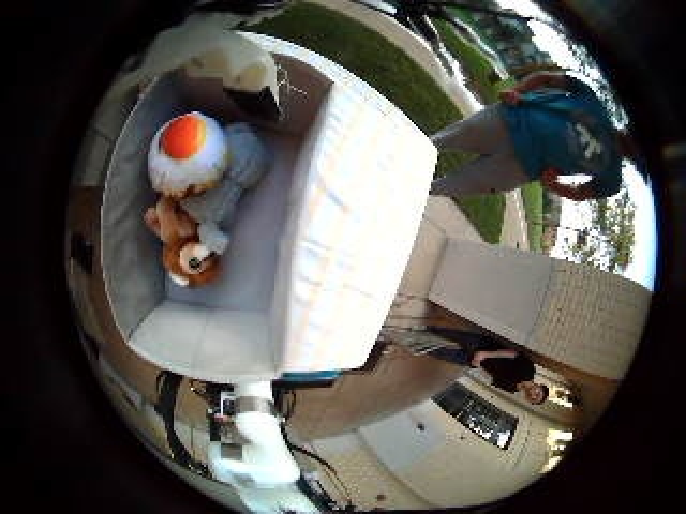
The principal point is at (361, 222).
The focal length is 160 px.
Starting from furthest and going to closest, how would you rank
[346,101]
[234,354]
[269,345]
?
1. [346,101]
2. [269,345]
3. [234,354]

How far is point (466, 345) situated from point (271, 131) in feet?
6.653

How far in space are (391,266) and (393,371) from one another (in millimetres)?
2239

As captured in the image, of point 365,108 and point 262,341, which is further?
point 365,108

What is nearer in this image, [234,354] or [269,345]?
[234,354]

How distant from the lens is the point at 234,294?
9.08 inches

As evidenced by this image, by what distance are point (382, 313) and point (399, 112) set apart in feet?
1.812

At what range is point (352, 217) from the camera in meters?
0.332

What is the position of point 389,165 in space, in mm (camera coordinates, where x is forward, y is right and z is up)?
(361, 78, 170)

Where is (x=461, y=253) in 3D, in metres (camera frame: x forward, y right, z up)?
(1.565, 1.163, -0.186)

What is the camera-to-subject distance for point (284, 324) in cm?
13.6

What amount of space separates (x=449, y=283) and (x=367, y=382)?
1.567m

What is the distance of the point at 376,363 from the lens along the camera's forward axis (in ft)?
2.837

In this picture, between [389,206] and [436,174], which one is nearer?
[389,206]

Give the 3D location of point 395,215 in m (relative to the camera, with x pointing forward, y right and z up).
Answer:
(0.387, 0.096, 0.053)

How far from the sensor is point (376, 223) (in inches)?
14.28

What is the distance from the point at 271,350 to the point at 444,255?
1950mm

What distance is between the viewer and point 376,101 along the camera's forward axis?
1.054 ft

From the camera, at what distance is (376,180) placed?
1.145 ft

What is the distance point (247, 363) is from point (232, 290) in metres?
0.140

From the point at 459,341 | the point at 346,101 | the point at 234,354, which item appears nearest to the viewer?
the point at 234,354

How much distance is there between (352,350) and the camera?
1.240 ft

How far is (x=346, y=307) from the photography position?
13.87 inches
